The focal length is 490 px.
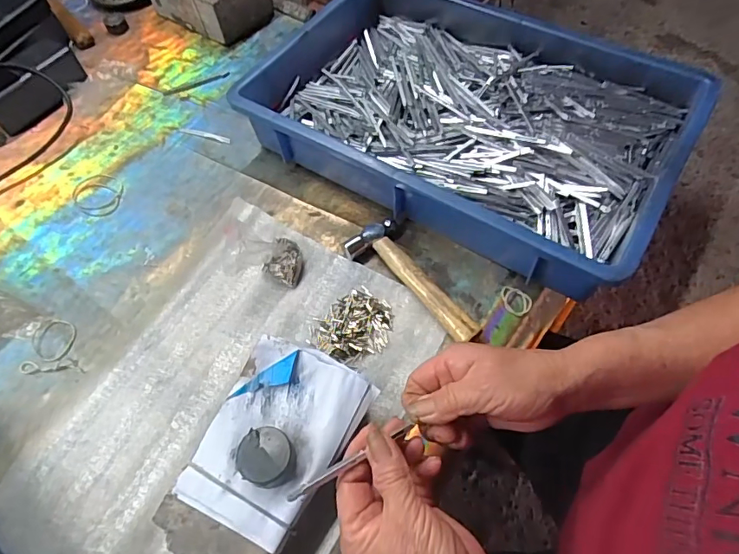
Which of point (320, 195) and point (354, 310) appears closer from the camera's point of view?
point (354, 310)

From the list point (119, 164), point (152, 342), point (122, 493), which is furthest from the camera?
point (119, 164)

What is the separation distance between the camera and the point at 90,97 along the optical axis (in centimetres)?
62.7

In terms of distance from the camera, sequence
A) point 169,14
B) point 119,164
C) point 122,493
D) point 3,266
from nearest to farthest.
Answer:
point 122,493, point 3,266, point 119,164, point 169,14

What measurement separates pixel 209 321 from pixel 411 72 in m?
0.365

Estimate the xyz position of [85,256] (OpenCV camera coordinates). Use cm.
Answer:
(-29.3, -2.1, 50.5)

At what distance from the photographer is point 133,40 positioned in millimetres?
688

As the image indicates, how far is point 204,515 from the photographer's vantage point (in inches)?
13.36

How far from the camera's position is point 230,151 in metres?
0.578

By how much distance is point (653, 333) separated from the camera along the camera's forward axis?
0.322 m

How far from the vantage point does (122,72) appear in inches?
25.38

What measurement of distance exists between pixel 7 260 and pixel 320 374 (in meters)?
0.367

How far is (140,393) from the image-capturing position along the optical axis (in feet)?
1.379

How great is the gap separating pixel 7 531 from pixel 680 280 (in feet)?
3.751

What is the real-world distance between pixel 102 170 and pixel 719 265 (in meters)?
1.138

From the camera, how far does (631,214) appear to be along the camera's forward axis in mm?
446

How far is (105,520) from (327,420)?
0.184 metres

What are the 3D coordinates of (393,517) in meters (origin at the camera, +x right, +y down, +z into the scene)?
(0.014, 0.138, 0.280)

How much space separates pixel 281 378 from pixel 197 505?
0.339 feet

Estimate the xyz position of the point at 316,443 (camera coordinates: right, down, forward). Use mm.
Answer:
(-39, 123, 362)

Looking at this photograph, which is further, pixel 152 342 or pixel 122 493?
pixel 152 342

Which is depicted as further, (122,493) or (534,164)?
(534,164)

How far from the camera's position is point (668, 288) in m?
1.009
